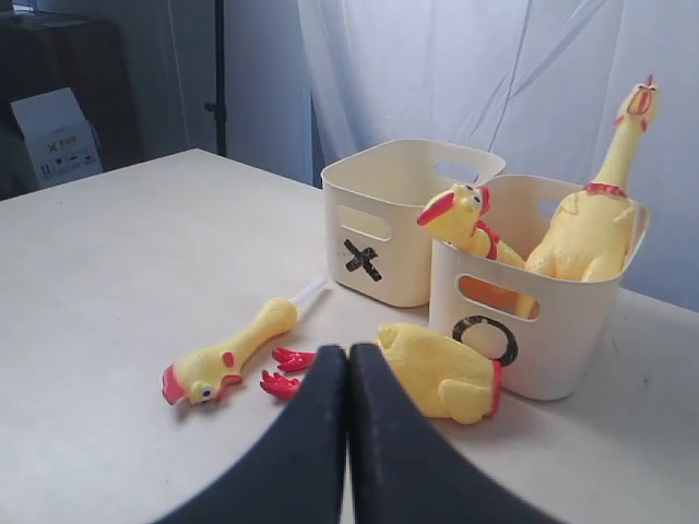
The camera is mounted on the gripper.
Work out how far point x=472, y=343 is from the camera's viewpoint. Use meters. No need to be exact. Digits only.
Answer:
0.54
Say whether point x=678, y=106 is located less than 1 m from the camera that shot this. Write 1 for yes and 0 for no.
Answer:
1
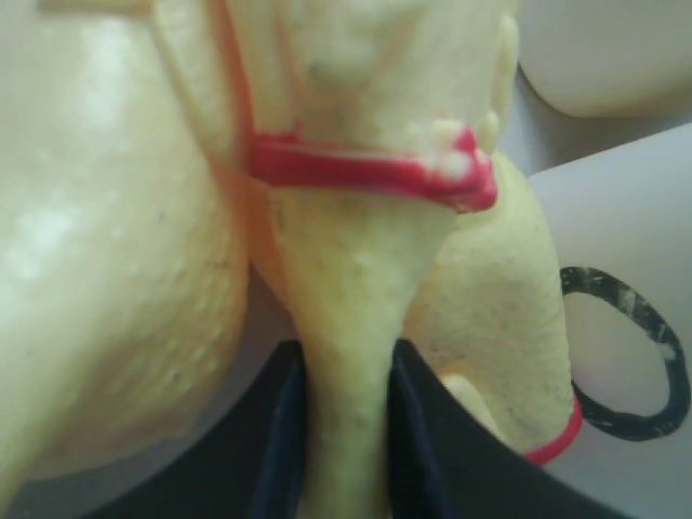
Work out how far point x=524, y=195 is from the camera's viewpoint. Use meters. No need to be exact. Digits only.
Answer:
0.16
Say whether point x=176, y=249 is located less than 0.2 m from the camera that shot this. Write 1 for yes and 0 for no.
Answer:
1
